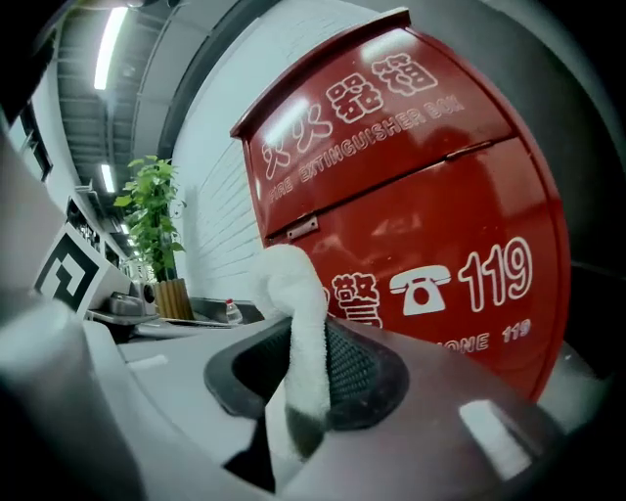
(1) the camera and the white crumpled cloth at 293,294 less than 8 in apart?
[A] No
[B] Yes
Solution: B
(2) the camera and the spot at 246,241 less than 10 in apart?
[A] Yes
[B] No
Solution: B
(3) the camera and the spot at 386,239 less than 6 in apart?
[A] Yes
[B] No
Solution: A
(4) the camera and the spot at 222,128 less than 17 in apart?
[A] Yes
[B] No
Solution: B
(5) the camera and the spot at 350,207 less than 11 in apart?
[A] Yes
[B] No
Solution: A
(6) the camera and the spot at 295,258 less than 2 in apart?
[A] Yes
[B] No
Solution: B
